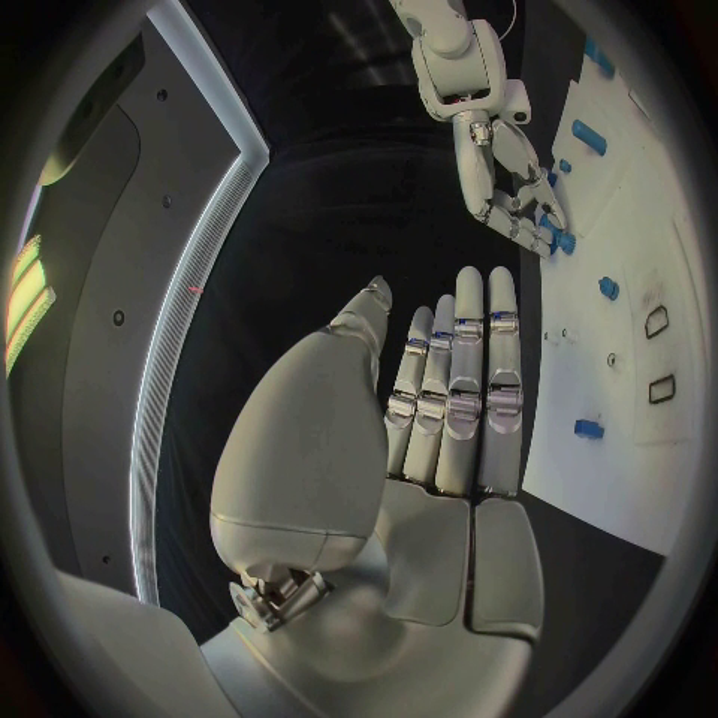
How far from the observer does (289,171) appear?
98.1 centimetres

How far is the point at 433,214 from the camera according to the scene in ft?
2.10

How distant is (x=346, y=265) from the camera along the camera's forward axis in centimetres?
67.6

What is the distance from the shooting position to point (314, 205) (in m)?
0.81

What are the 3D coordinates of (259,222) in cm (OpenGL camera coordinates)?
(-55.6, 58.9, -91.0)

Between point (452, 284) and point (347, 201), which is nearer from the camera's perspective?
point (452, 284)

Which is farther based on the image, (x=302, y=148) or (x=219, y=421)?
(x=302, y=148)

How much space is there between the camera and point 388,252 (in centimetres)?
64.8

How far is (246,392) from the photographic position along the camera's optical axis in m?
0.67

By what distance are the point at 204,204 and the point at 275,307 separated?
82.4cm

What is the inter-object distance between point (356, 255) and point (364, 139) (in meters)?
0.71

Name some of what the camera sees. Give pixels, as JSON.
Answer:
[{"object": "dark grey panel", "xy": [112, 299]}]

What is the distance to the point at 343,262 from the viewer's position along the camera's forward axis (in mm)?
683

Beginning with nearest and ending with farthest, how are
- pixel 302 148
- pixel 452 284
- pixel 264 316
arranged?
pixel 452 284 < pixel 264 316 < pixel 302 148

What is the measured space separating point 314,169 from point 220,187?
2.005 feet

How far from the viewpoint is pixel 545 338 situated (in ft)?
0.69

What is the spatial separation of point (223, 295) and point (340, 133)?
1.01 m

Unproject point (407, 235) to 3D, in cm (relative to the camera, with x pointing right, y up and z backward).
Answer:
(15.2, 34.4, -64.6)
